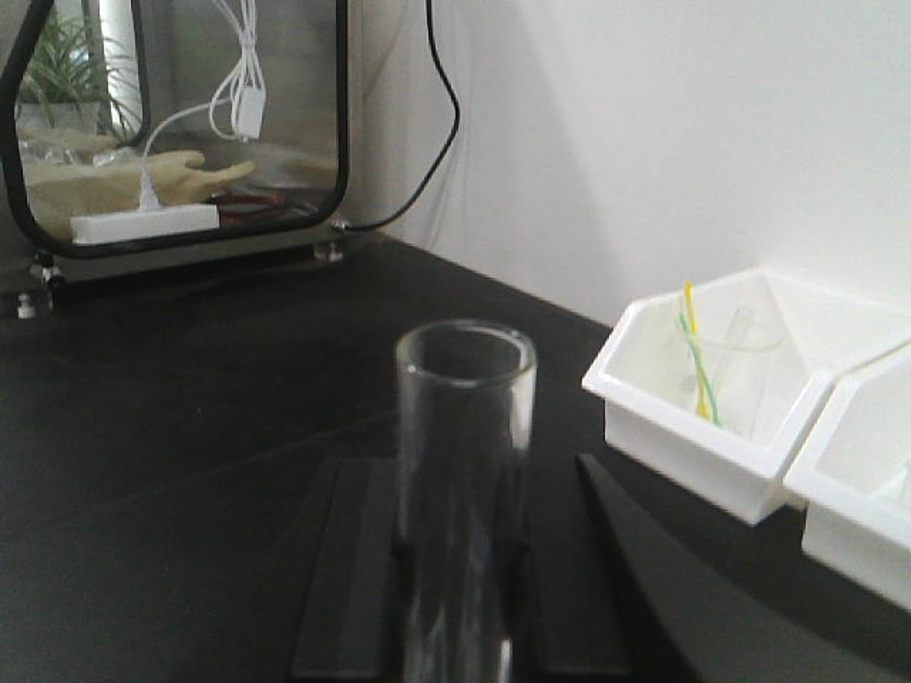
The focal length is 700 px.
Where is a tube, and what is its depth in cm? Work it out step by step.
Pixel: (466, 383)
Edge pixels: (397, 500), (521, 501)
Size in pixels = sqrt((521 - 397)^2 + (501 - 500)^2) = 124 px
Real size: about 1.7 cm
Distance from the camera = focal length * real size / size in pixels = 700 * 1.7 / 124 = 9.6 cm
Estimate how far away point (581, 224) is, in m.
0.840
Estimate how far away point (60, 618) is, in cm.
39.7
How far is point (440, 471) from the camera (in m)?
0.096
